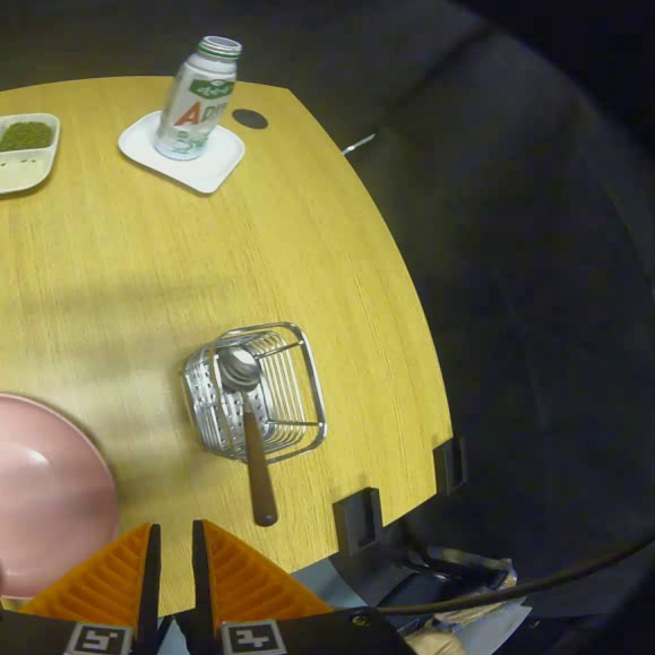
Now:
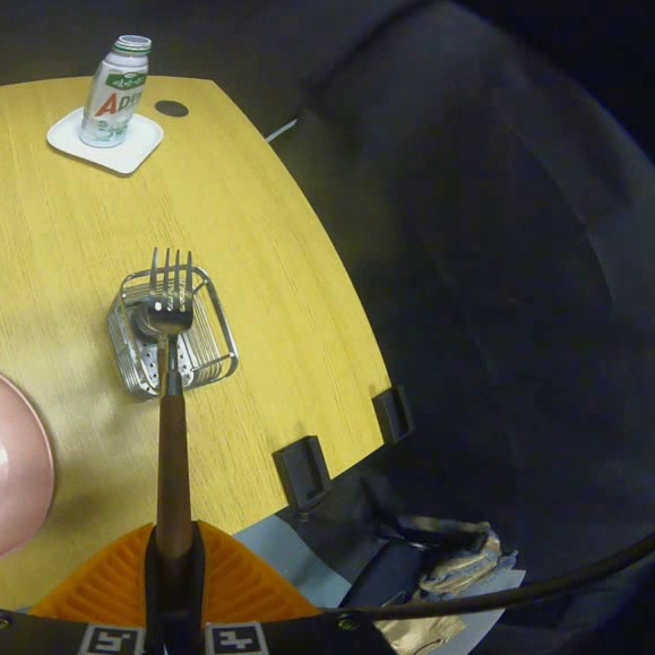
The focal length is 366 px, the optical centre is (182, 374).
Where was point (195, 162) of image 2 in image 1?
[277, 182]
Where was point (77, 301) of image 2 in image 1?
[151, 337]
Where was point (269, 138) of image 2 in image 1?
[348, 158]
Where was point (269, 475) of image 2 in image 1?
[326, 524]
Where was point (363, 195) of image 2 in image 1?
[439, 224]
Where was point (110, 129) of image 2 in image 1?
[190, 141]
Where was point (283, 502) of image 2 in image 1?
[334, 548]
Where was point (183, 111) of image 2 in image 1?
[263, 123]
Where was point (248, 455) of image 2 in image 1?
[309, 505]
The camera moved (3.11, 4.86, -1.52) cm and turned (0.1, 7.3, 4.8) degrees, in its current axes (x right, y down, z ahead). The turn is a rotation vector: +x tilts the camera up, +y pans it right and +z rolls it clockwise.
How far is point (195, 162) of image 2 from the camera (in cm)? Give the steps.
In image 1: (277, 182)
Lens distortion: too large to triangulate
Estimated depth ~ 43.2 cm
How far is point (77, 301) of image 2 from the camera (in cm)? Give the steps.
In image 1: (151, 337)
Lens distortion: too large to triangulate
Estimated depth ~ 34.6 cm
